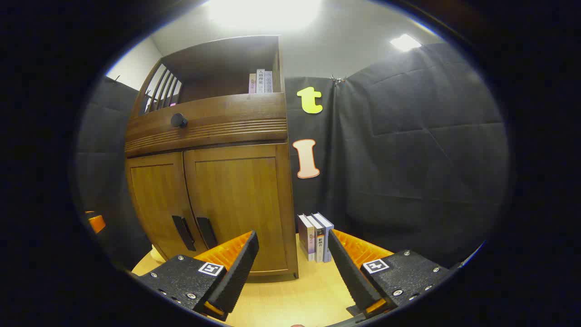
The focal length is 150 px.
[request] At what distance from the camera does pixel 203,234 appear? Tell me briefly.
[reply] 31.3 centimetres or so.
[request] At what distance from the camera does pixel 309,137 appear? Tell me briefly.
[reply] 114.6 centimetres or so.
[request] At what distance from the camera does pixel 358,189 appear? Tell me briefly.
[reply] 87.6 centimetres or so.
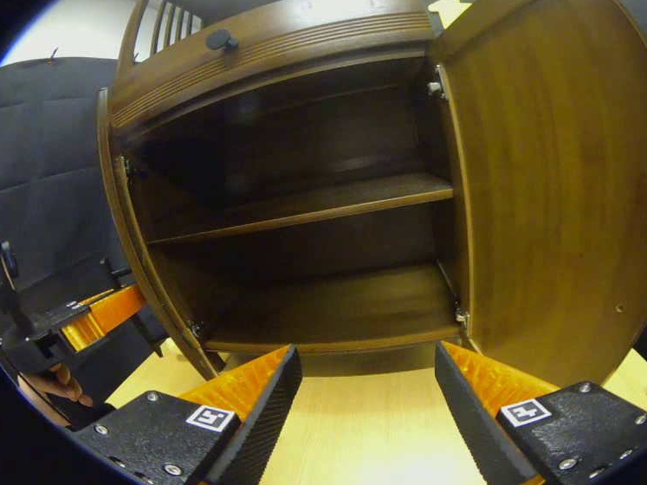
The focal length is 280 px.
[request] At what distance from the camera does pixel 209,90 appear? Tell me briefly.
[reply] 31.2 centimetres or so.
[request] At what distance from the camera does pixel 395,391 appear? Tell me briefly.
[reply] 42.2 centimetres or so.
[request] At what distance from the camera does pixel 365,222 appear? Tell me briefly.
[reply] 70.7 centimetres or so.
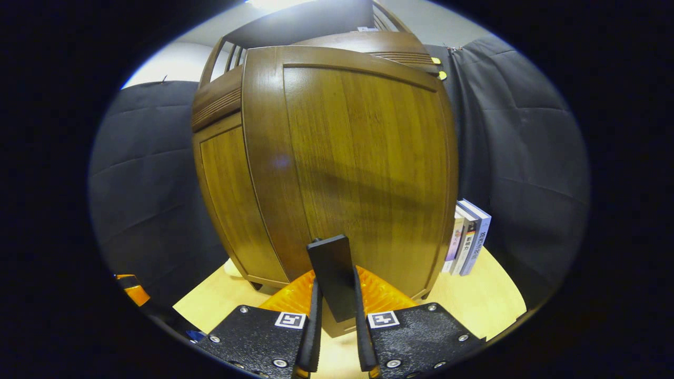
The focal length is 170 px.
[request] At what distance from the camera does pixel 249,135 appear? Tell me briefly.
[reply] 11.9 centimetres or so.
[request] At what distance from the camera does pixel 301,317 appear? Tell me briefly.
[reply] 6.6 centimetres or so.
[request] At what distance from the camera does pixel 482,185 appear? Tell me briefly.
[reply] 66.6 centimetres or so.
